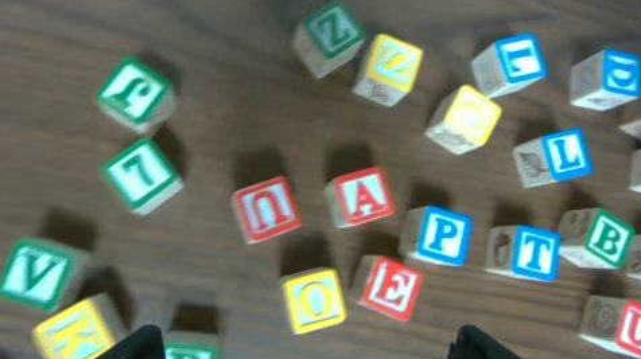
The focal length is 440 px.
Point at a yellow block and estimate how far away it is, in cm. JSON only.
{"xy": [311, 291], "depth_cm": 24.2}
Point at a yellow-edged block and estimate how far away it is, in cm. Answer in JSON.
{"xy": [84, 330], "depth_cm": 22.0}
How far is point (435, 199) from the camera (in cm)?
29.4
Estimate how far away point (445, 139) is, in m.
0.289
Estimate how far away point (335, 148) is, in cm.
28.6
